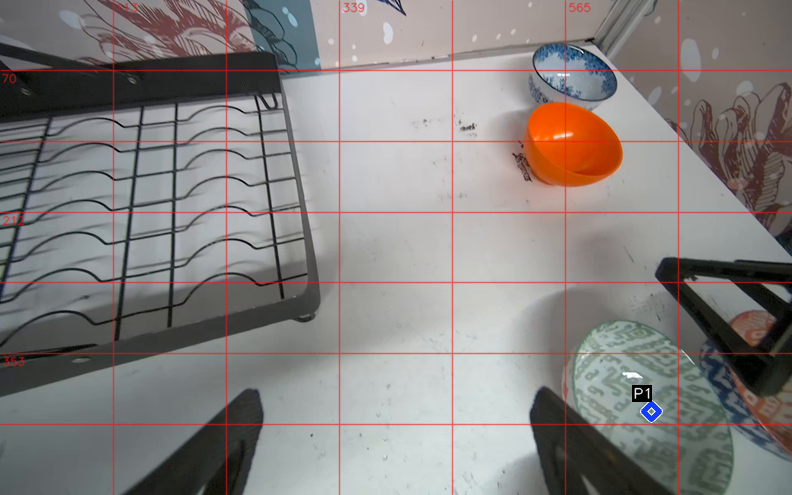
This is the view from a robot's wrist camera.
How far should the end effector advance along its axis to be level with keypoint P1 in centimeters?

8.9 centimetres.

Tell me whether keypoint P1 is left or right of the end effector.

Right.

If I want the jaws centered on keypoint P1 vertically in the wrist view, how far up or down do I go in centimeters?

Down by 14.2 centimetres.

